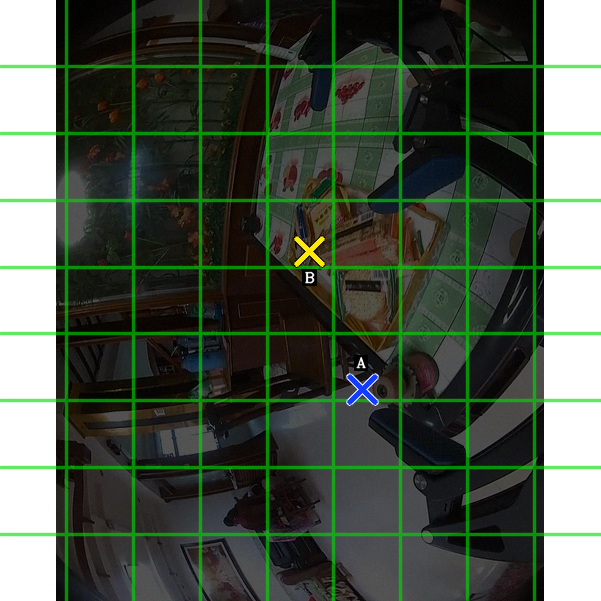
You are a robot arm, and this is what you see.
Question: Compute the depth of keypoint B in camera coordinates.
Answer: 0.37 meters or so.

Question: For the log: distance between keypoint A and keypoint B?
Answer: Around 1.23 meters.

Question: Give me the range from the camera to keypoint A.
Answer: Keypoint A sits about 1.38 meters away.

